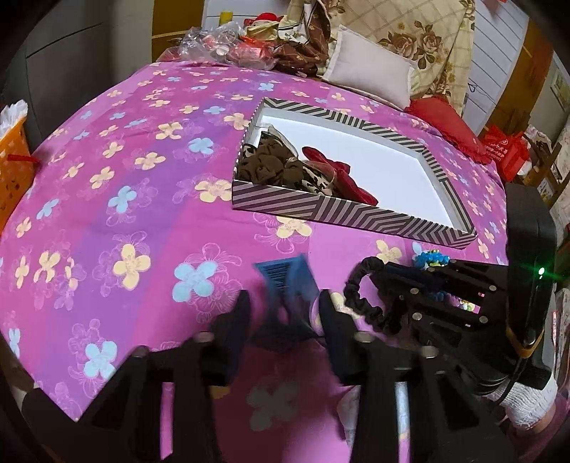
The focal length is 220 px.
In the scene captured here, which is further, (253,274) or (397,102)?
(397,102)

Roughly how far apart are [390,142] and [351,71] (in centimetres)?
61.4

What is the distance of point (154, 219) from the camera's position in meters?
0.186

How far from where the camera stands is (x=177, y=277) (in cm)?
16.1

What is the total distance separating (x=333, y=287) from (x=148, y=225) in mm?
183

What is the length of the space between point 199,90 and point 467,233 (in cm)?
57.0

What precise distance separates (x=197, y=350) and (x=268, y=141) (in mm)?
226

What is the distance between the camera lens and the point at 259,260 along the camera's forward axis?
18.5cm

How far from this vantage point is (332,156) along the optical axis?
0.968 feet

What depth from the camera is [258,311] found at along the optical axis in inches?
6.30

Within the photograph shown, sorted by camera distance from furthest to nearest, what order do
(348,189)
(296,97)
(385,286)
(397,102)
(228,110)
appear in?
(397,102)
(296,97)
(228,110)
(348,189)
(385,286)

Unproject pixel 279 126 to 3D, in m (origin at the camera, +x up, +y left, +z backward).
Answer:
(0.181, 0.009, -0.319)

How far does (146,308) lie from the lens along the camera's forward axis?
141mm

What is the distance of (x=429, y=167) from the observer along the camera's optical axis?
33.7 cm

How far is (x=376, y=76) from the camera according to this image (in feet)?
2.222

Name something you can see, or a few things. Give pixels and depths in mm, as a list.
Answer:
- striped box (342, 210): 202 mm
- red bow (342, 178): 210 mm

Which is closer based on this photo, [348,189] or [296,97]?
[348,189]

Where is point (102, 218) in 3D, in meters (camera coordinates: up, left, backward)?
(0.023, 0.196, -0.173)
